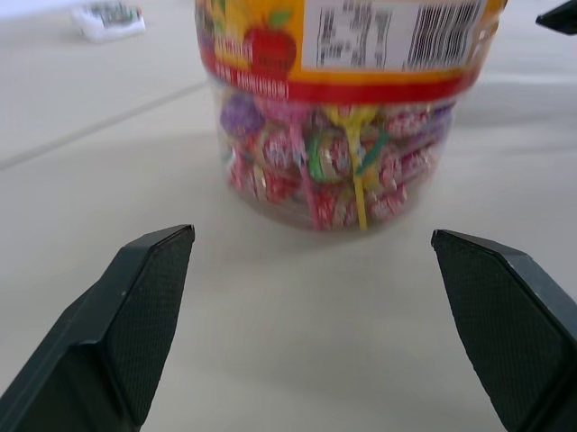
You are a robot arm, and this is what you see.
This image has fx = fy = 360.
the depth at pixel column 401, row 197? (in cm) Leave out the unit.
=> 18.4
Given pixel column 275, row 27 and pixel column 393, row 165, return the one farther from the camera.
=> pixel column 393, row 165
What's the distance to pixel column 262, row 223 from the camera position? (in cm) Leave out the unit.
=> 20.6
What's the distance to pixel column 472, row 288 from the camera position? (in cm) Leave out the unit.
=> 8.2
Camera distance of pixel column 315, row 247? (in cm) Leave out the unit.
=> 19.2
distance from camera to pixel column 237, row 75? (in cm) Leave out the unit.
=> 15.0
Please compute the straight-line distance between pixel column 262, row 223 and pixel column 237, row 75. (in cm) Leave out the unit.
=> 8.5
